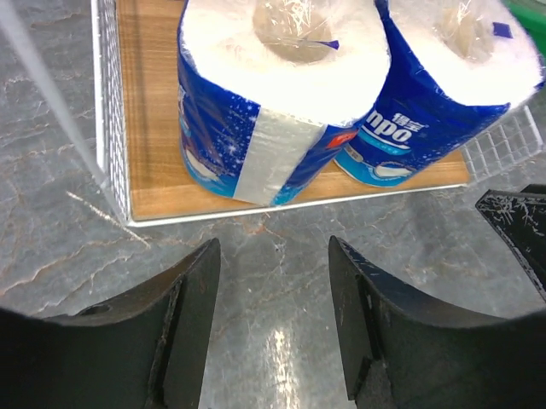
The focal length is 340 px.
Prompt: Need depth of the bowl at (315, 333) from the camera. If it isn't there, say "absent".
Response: absent

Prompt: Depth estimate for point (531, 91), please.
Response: 18.9 cm

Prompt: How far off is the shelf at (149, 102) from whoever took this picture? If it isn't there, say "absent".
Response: 24.8 cm

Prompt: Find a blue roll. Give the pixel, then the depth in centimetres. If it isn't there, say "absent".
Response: (257, 112), 13.9 cm

